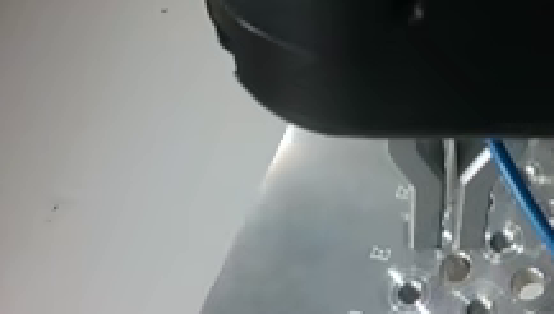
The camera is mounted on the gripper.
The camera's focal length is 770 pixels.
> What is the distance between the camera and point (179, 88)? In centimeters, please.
About 130.1 cm
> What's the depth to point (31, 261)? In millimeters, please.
About 1253 mm
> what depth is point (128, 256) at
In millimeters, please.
About 1165 mm
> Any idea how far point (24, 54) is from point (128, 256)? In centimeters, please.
About 56.1 cm
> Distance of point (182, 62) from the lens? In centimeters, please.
About 133.1 cm
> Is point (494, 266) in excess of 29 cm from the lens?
No
